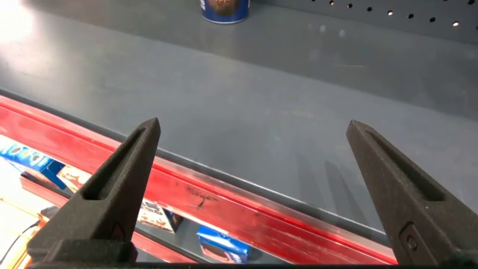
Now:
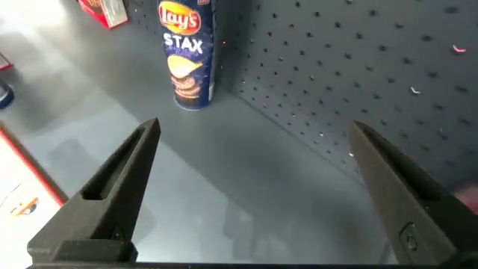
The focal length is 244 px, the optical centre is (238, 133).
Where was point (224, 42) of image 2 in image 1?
out of view
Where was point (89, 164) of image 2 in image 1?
[85, 90]
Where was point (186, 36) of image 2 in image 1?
out of view
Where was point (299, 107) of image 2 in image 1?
out of view
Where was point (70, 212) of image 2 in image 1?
on the gripper
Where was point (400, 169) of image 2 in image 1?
on the gripper
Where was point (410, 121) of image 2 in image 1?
out of view
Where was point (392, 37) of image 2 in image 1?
out of view
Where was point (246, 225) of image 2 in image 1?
[360, 95]
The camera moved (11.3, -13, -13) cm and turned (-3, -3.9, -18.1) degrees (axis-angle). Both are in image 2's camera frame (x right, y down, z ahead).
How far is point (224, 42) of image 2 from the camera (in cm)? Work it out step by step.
Match in image 1: out of view, so can't triangulate
Estimated depth ≈ 37.4 cm
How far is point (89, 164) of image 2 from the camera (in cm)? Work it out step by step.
Match in image 1: (85, 90)
Lens distortion: small
Corrected for the turn = (85, 90) rotated by (3, 3.9, 18.1) degrees = (127, 37)
Shift in y = 37 - 164 = -127 px
Pixels from centre = 37 - 133 = -96 px
Depth = (focal length * move down - pixels from centre * move ahead) / shift = (244 * (-13) - (-96) * (-13)) / (-127) = (-3172 - 1248) / (-127) = -4420 / (-127) = 34.8 cm
